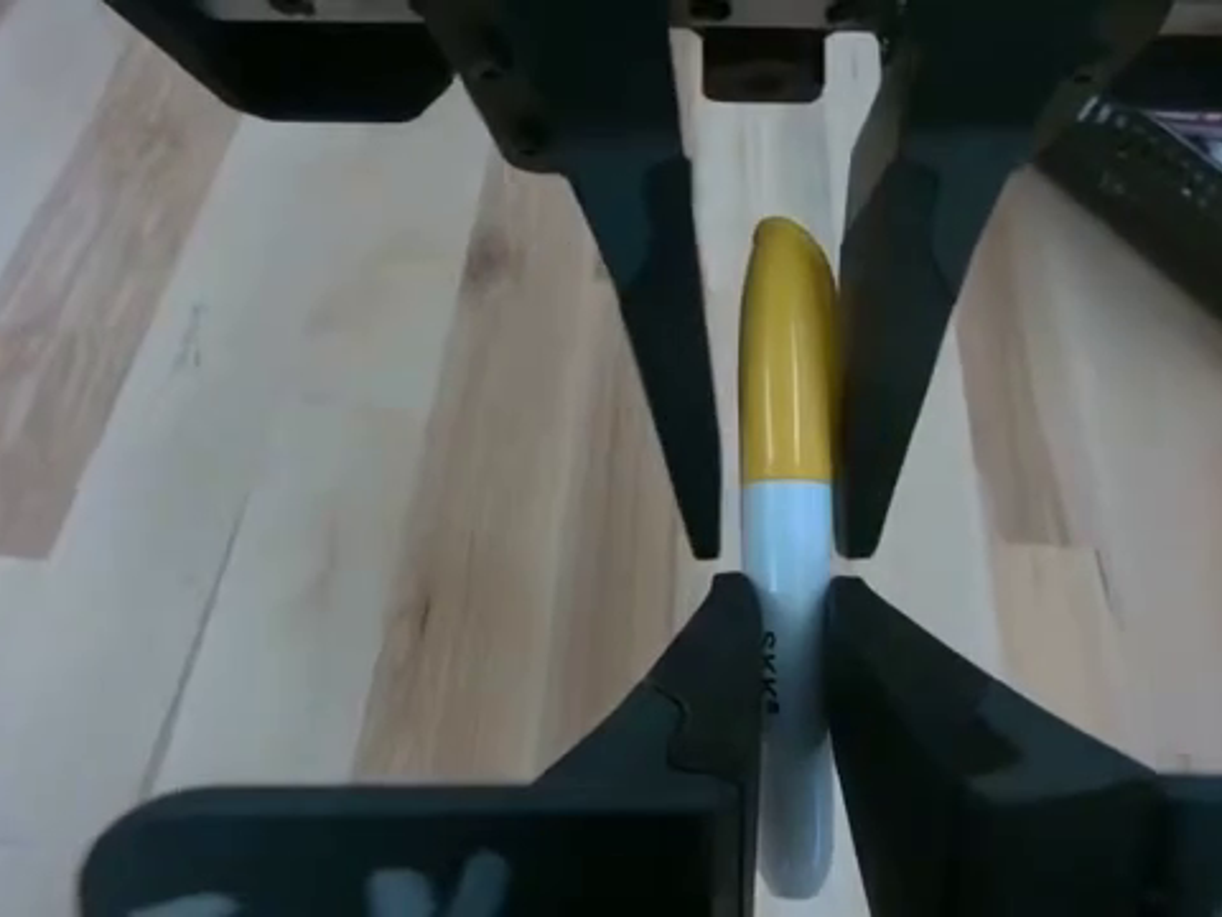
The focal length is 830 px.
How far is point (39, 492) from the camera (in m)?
0.221
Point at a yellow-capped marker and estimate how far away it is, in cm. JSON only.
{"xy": [782, 406], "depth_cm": 10.8}
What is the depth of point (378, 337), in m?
0.260
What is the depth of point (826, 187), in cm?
32.5
